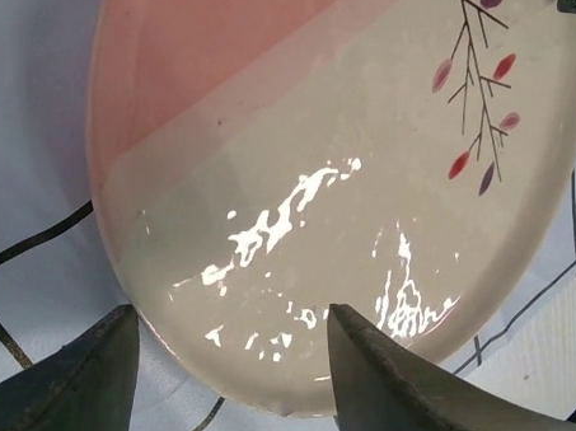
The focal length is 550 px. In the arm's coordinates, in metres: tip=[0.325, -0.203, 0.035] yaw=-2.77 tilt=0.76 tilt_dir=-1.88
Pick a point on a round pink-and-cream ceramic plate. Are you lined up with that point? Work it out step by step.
Round pink-and-cream ceramic plate: at (308, 135)
Where the gripper would land if it went straight down: (201, 293)
Gap right in the picture ≈ 0.038 m
Gap up in the picture ≈ 0.044 m
Picture right, in the arm's axes = (cos(yaw), sin(yaw)) = (cos(-2.77), sin(-2.77)) = (-0.932, -0.363)
Picture up, in the arm's axes = (-sin(yaw), cos(yaw)) = (0.363, -0.932)
Move = gap right × picture right + gap up × picture up = 0.038 × (-0.932, -0.363) + 0.044 × (0.363, -0.932) = (-0.019, -0.055) m
Target = tip + move = (0.325, -0.203) + (-0.019, -0.055) = (0.306, -0.258) m
Length of the move = √((-0.019)² + (-0.055)²) = 0.058 m
Lined up (within 0.02 m)? 0.058 ≥ 0.02, so no
